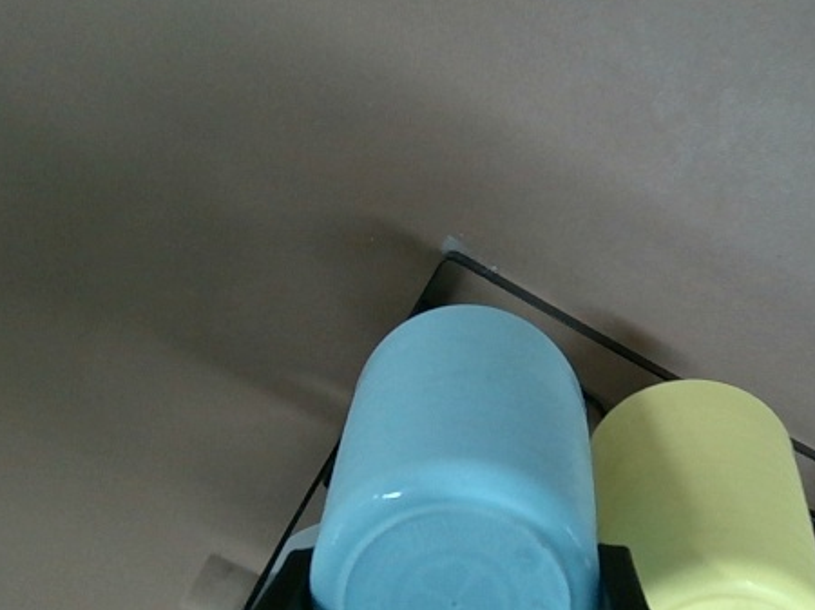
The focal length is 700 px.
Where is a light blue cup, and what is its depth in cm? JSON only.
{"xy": [453, 572], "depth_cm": 13.5}
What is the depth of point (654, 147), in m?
0.304
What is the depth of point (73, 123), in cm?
30.6
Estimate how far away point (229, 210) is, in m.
0.315
